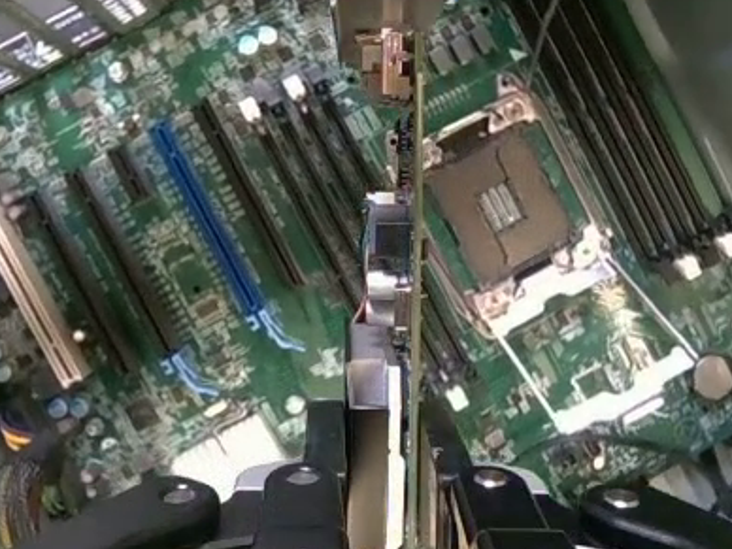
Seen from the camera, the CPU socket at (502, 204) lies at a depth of 0.33m.
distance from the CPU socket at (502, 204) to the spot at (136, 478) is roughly 0.20m
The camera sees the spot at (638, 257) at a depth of 0.34m.
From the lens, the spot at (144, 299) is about 0.31m away.
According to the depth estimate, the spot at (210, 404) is 0.33m from the camera.
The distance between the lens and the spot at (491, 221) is 0.33m.
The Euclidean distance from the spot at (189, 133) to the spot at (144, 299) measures 0.07m.
